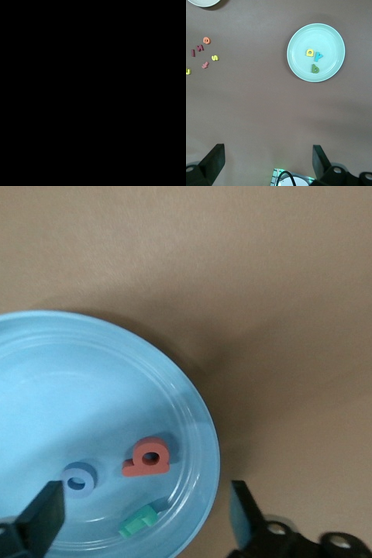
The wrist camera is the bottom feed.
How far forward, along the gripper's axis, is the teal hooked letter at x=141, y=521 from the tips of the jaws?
4.4cm
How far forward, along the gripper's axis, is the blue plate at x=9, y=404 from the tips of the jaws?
3.2cm
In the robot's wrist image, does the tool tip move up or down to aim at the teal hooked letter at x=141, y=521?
down
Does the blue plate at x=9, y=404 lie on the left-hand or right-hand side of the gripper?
left
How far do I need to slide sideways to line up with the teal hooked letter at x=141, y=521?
0.8cm to the left
